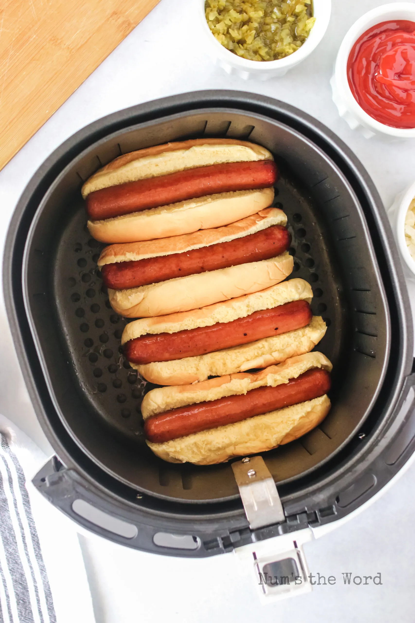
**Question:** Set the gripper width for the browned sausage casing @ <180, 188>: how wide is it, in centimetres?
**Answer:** Maybe 1.9 cm.

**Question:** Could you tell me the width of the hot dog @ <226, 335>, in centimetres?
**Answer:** Roughly 5.3 cm.

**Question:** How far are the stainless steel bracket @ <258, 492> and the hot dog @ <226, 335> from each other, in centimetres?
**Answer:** 11.3 cm or so.

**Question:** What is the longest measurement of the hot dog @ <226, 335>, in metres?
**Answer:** 0.147 m.

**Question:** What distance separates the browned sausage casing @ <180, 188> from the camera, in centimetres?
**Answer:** I'd say 42.1 cm.

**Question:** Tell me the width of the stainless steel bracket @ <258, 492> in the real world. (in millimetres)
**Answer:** It's about 23 mm across.

